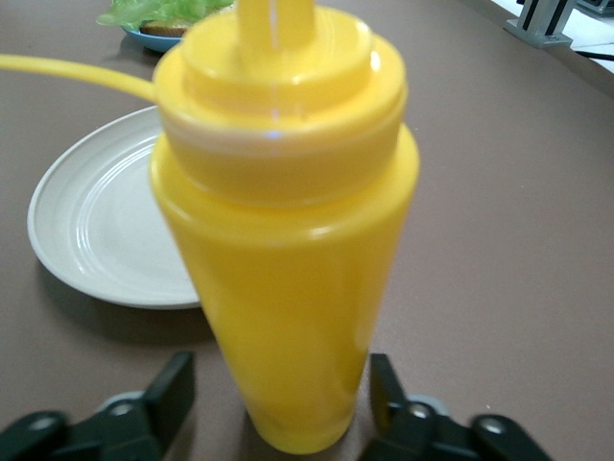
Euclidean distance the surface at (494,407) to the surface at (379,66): 6.1 inches
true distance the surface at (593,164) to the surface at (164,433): 13.1 inches
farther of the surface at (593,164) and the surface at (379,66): The surface at (593,164)
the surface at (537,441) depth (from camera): 6.0 inches
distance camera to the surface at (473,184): 10.5 inches
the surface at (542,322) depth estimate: 7.5 inches
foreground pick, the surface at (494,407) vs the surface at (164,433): The surface at (164,433)
